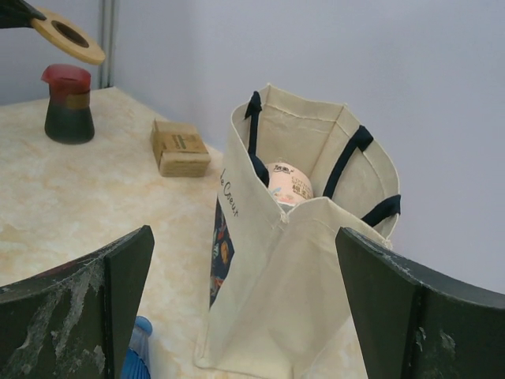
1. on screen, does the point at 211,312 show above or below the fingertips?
Below.
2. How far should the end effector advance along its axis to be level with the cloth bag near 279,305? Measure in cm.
4.8 cm.
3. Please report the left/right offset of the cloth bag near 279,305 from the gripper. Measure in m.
Right: 0.035 m.
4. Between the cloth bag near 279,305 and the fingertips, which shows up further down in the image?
The cloth bag near 279,305.
